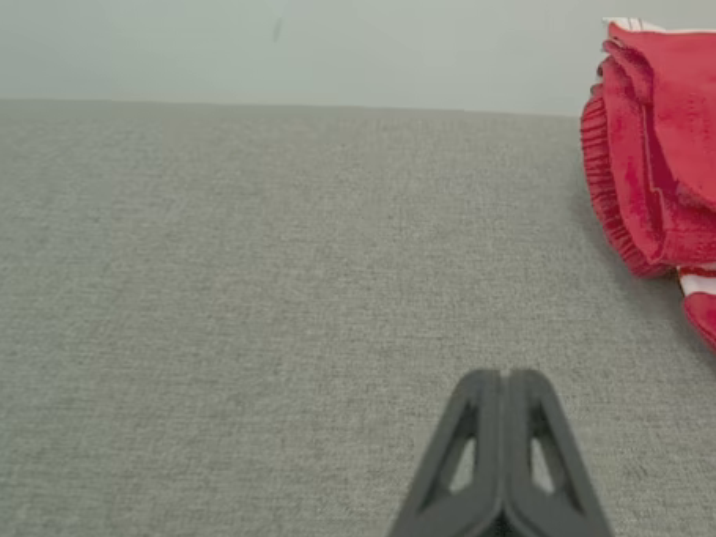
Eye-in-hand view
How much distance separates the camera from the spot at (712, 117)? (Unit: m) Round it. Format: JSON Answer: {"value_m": 0.25}
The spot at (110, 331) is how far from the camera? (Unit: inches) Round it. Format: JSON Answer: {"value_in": 10}
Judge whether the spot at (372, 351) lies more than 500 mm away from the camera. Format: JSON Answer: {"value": false}
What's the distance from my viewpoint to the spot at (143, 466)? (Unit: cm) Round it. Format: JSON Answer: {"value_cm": 21}
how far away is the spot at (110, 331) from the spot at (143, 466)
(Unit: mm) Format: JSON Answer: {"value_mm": 59}
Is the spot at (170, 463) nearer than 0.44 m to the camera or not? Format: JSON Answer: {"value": true}
